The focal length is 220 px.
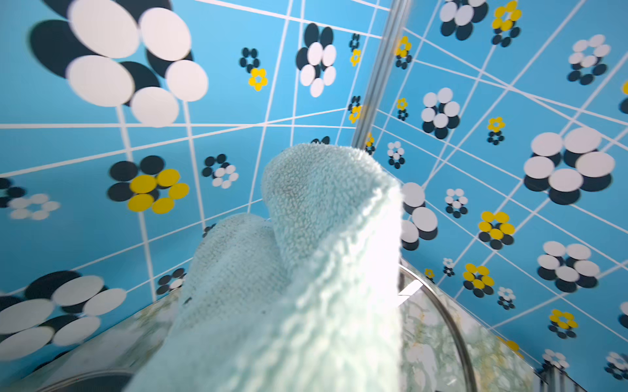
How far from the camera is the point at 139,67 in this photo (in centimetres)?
27.5

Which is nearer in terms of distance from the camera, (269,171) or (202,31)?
(269,171)

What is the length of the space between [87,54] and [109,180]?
0.156 metres

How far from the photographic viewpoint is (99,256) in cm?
35.9

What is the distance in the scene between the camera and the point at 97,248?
1.151 feet

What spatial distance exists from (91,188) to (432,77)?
27.54 inches

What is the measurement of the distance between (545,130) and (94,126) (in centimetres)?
75.5

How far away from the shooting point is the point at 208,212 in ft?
1.551

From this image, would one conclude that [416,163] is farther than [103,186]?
Yes

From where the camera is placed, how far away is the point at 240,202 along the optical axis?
526 mm

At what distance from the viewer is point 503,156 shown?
19.82 inches

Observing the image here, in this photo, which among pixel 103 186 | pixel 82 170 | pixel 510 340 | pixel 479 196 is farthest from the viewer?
pixel 510 340

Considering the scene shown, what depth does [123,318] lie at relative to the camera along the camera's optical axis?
452mm

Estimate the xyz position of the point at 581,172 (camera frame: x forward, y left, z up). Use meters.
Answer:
(0.426, -0.500, 0.020)

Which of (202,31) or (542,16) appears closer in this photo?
(202,31)

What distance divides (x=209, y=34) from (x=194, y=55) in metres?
0.035

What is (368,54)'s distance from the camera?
0.574 meters

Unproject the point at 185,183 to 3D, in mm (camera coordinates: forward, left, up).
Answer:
(401, 254, 2)

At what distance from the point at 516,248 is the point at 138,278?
0.848m

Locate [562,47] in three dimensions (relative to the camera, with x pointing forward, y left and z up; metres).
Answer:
(0.397, -0.432, 0.234)

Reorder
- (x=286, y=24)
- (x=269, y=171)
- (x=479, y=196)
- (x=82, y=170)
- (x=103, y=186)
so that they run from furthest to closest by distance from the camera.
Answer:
1. (x=479, y=196)
2. (x=286, y=24)
3. (x=103, y=186)
4. (x=82, y=170)
5. (x=269, y=171)

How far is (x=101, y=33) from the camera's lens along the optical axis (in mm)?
240

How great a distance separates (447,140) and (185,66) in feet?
1.919
